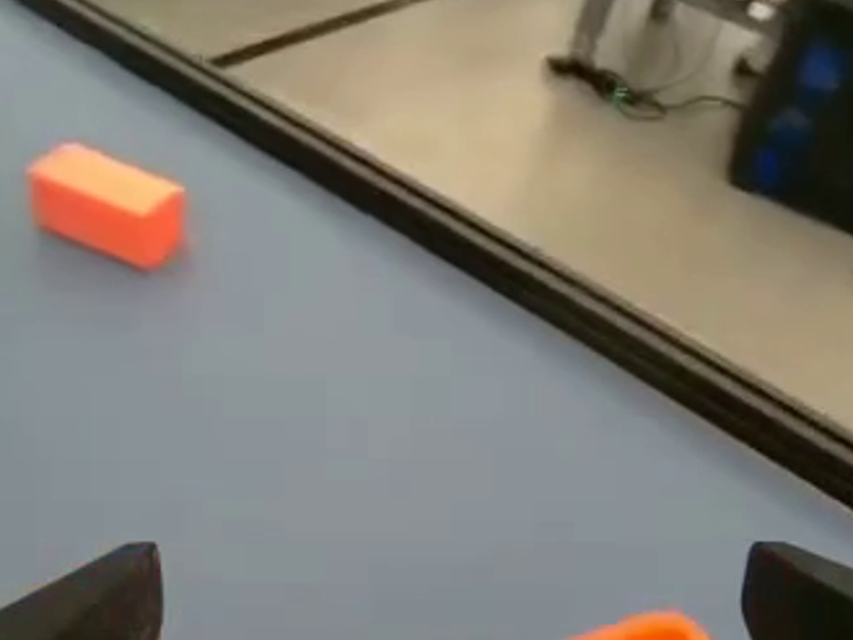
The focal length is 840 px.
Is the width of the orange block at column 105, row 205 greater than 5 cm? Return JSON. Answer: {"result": false}
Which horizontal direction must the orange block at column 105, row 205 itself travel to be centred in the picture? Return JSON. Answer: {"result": "right"}
